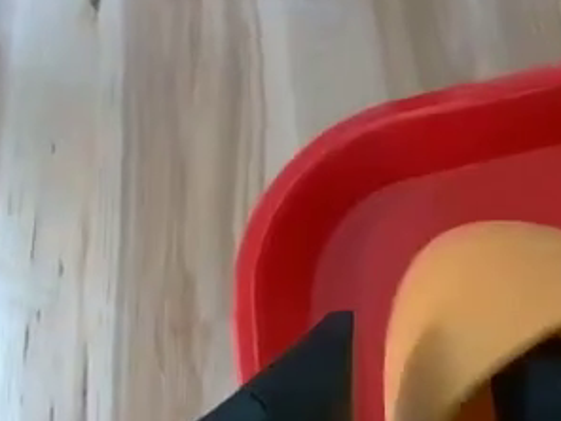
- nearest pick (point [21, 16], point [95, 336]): point [95, 336]
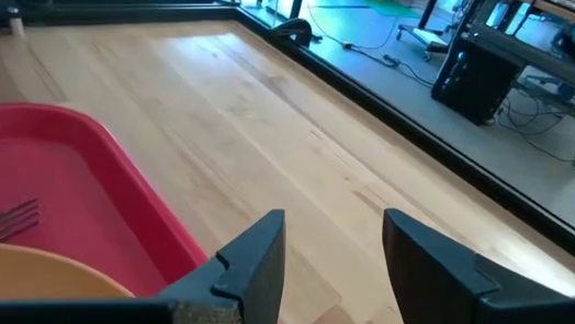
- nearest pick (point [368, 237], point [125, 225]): point [125, 225]
